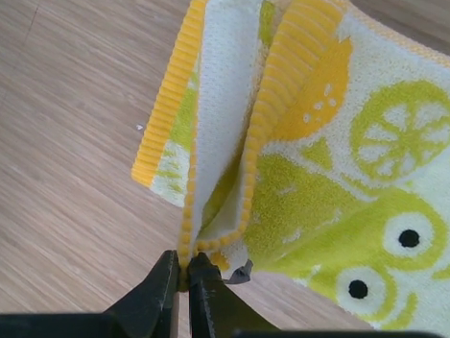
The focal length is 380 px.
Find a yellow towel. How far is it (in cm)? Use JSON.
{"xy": [334, 176], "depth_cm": 18.4}
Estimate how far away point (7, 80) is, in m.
0.271
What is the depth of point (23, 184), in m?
0.293
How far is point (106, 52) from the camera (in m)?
0.236
